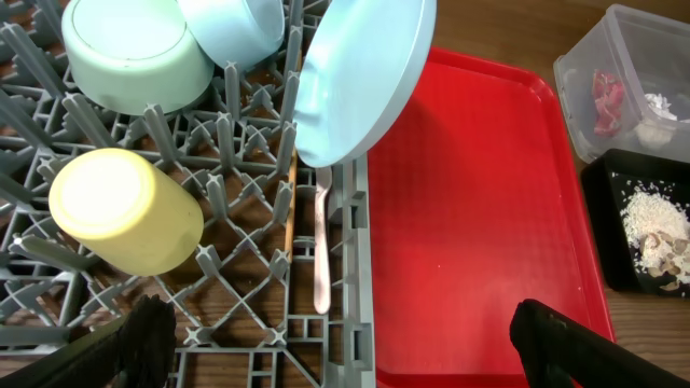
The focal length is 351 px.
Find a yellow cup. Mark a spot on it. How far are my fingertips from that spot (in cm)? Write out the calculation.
Where the fingertips would meet: pixel (342, 319), depth ≈ 9.5 cm
Yellow cup: pixel (122, 211), depth ≈ 19.7 cm
Forward = object depth - fingertip depth = 19.7 - 9.5 = 10.2 cm
Right of the fingertips ≈ -12.5 cm
Down from the fingertips ≈ -2.5 cm
Distance = sqrt(forward^2 + right^2 + down^2) = sqrt(10.2^2 + (-12.5)^2 + (-2.5)^2) = 16.3 cm
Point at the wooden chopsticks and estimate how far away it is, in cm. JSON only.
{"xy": [290, 225], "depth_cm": 31.4}
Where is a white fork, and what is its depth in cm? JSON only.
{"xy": [322, 253], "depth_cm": 31.5}
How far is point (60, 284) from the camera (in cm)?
27.2
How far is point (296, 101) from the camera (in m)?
0.357
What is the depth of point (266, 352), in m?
0.292
